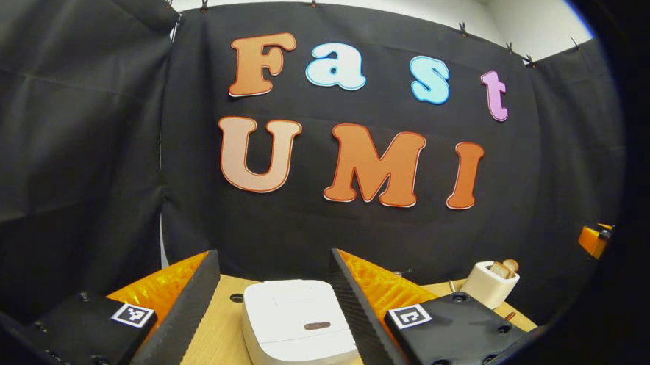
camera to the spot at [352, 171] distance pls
about 32.9 inches
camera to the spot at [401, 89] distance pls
about 32.2 inches
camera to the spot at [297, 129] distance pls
about 31.9 inches
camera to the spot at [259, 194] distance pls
about 33.4 inches
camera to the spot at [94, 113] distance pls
about 16.4 inches
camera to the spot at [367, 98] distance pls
about 32.1 inches
